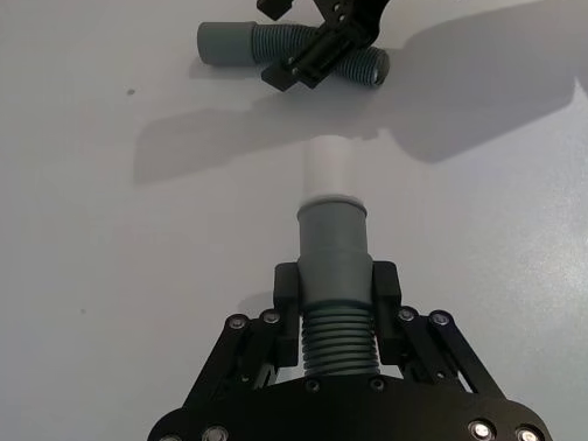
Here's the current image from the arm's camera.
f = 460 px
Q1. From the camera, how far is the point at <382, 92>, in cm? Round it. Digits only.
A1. 30

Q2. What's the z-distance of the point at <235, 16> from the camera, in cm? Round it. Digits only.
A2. 36

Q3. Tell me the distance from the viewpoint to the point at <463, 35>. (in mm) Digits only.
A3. 312

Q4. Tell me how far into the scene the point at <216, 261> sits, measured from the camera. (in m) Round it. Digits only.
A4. 0.25

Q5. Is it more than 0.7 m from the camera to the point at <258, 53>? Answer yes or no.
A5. No.

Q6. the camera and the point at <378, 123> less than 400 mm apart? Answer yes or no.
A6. Yes.

